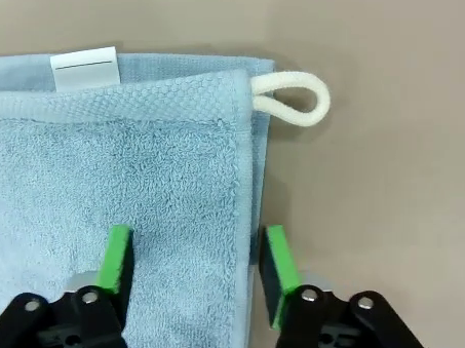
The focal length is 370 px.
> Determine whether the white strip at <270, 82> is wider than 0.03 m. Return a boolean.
False
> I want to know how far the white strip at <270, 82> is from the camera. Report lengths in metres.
0.129
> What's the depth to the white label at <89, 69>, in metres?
0.152
